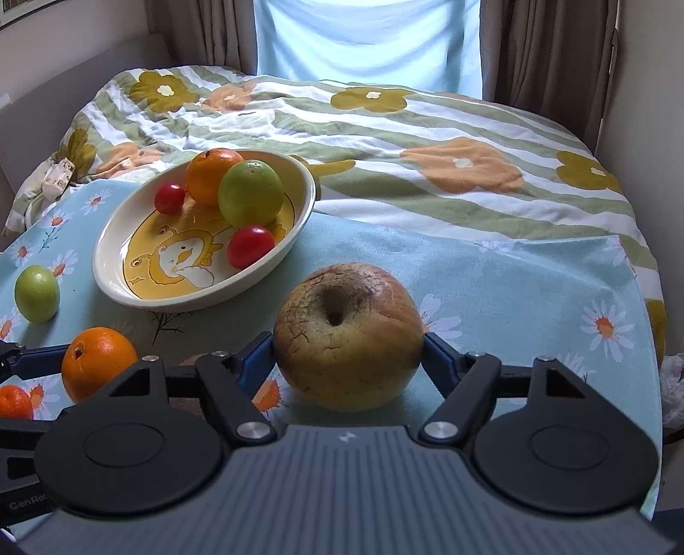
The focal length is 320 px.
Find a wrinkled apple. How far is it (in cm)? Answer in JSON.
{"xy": [346, 334], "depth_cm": 11.3}
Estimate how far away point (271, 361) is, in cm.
12.3
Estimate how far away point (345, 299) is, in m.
0.123
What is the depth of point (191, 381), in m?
0.082
